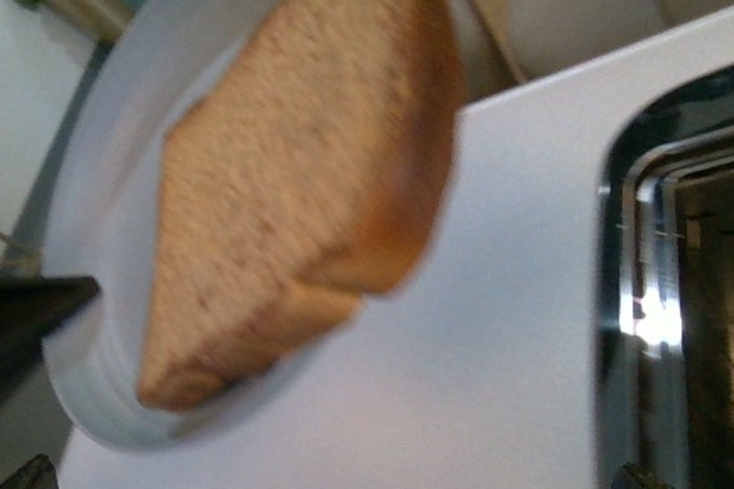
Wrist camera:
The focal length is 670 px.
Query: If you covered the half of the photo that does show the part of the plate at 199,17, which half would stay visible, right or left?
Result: right
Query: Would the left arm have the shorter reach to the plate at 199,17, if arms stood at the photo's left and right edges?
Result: yes
